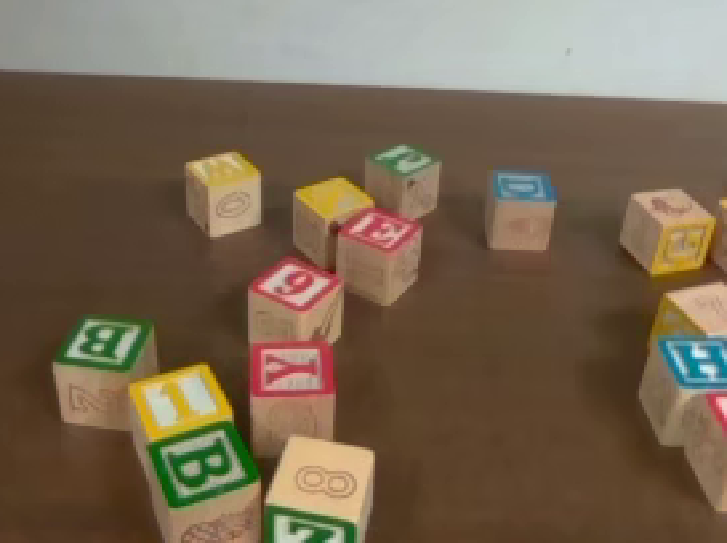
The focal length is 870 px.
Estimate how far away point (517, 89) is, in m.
0.629
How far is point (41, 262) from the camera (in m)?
0.426
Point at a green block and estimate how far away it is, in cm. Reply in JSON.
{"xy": [312, 541], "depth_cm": 27.0}
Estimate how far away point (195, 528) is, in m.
0.272
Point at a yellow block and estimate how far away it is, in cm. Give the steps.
Position in the image: (182, 405)
Opposite edges: (137, 414), (219, 389)
Apparent size = √((219 − 137)² + (414 − 389)²) = 86 px
Actual size ≈ 2.9 cm
Depth = focal length × actual size ÷ apparent size = 870 × 2.9 ÷ 86 = 29.3 cm
